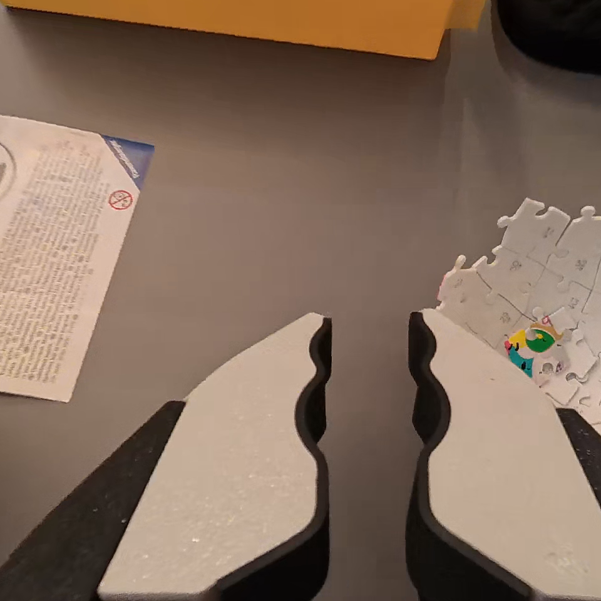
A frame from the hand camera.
I want to know how far the spot at pixel (374, 51) is from the camera.
(A) 326 mm
(B) 165 mm
=> A
Could you check if the spot at pixel (592, 223) is closer to the camera than 100 mm?
(A) Yes
(B) No
=> B
Distance from camera: which is greater, the spot at pixel (451, 474) or the spot at pixel (320, 102)?
(A) the spot at pixel (451, 474)
(B) the spot at pixel (320, 102)
=> B
For this image, is the spot at pixel (436, 148) less than 130 mm away from the camera?
(A) Yes
(B) No
=> B
